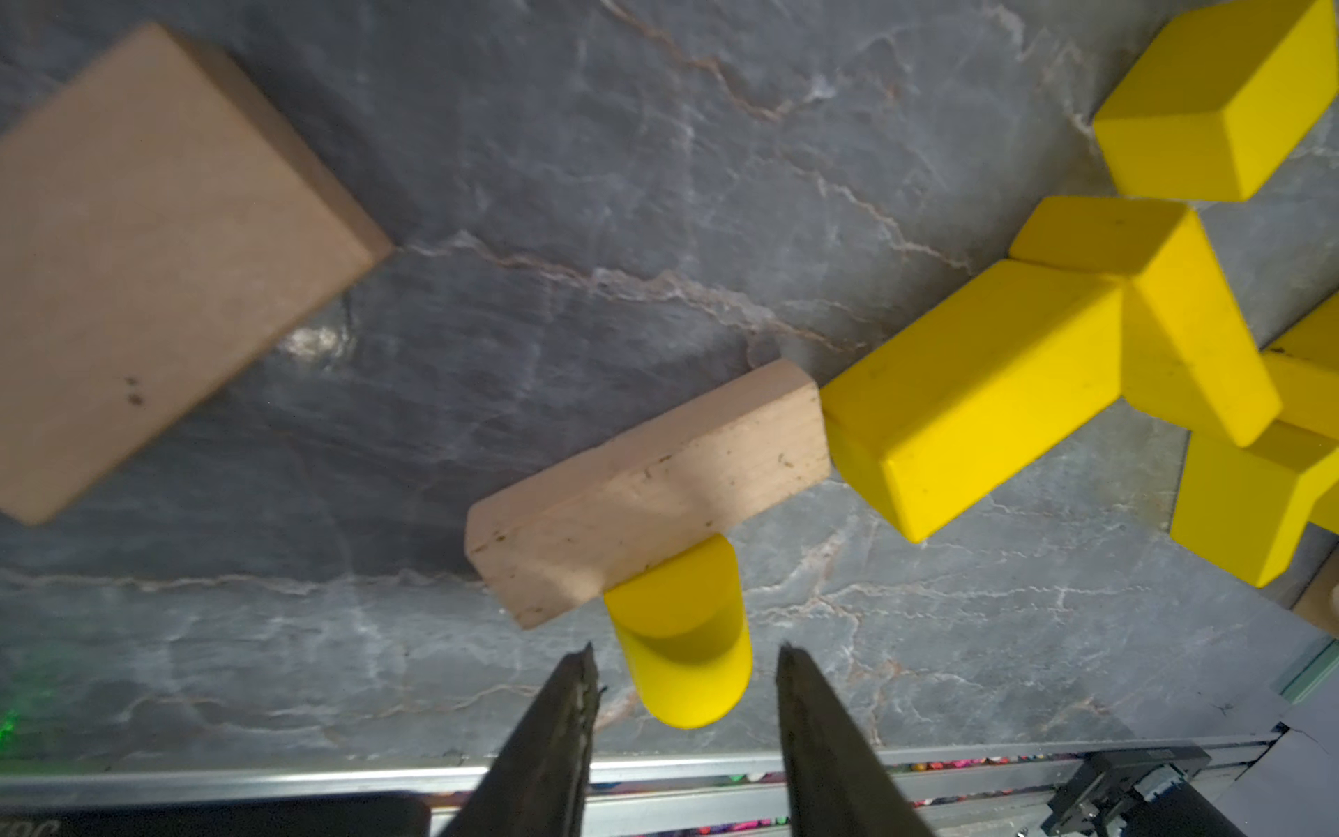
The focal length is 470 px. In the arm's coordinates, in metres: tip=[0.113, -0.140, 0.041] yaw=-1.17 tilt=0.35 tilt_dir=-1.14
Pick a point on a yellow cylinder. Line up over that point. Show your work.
Yellow cylinder: pixel (676, 612)
Where the gripper would land: (675, 678)
Offset right in the image ≈ 0.003 m
Offset up in the image ≈ 0.012 m
Image right, in the arm's axes = (cos(yaw), sin(yaw)) = (cos(-1.17), sin(-1.17)) = (0.390, -0.921)
Image up, in the arm's axes = (-sin(yaw), cos(yaw)) = (0.921, 0.390)
Move = offset right * image right + offset up * image up = 0.003 * (0.390, -0.921) + 0.012 * (0.921, 0.390) = (0.012, 0.002) m
New position = tip + move = (0.113, -0.140) + (0.012, 0.002) = (0.125, -0.138) m
Distance to move = sqrt(0.012^2 + 0.002^2) = 0.012 m
Already lined up (within 0.02 m)? 0.012 < 0.02, so yes
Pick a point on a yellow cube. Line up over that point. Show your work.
Yellow cube: pixel (1001, 370)
Where the gripper would land: (675, 678)
Offset right in the image ≈ 0.070 m
Offset up in the image ≈ 0.052 m
Image right, in the arm's axes = (cos(yaw), sin(yaw)) = (cos(-1.17), sin(-1.17)) = (0.390, -0.921)
Image up, in the arm's axes = (-sin(yaw), cos(yaw)) = (0.921, 0.390)
Move = offset right * image right + offset up * image up = 0.070 * (0.390, -0.921) + 0.052 * (0.921, 0.390) = (0.075, -0.044) m
New position = tip + move = (0.113, -0.140) + (0.075, -0.044) = (0.188, -0.184) m
Distance to move = sqrt(0.075^2 + (-0.044)^2) = 0.087 m
Already lined up (within 0.02 m)? 0.087 >= 0.02, so no
